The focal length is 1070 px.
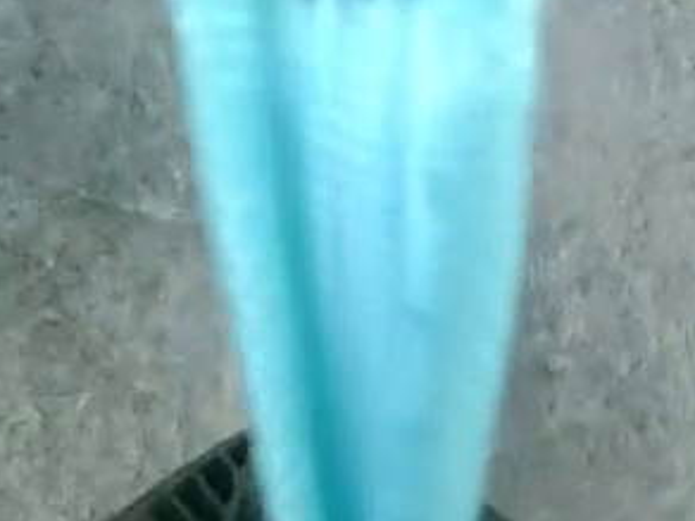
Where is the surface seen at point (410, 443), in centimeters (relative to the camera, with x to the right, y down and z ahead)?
(0.6, 1.7, 9.9)

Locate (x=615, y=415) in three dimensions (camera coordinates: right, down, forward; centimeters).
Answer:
(8.4, 4.8, 33.1)

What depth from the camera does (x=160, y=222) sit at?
0.290m

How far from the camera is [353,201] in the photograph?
99mm

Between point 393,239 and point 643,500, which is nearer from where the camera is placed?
point 393,239

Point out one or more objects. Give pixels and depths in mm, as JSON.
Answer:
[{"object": "light blue pouch", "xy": [346, 201], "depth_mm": 99}]

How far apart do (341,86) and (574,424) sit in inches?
9.77

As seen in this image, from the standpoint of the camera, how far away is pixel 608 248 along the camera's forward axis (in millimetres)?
331

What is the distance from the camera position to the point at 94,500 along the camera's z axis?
0.283m

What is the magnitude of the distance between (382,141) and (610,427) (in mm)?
253

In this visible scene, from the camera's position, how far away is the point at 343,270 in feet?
0.329

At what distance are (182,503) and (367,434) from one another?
0.029m

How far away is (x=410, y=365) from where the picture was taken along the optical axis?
0.099 m

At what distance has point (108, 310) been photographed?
28.6 centimetres

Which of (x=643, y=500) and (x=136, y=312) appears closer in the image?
(x=136, y=312)

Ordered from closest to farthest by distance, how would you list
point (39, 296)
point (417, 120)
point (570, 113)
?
1. point (417, 120)
2. point (39, 296)
3. point (570, 113)

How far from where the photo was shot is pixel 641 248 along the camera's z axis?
33.5cm

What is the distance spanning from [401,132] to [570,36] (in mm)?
247
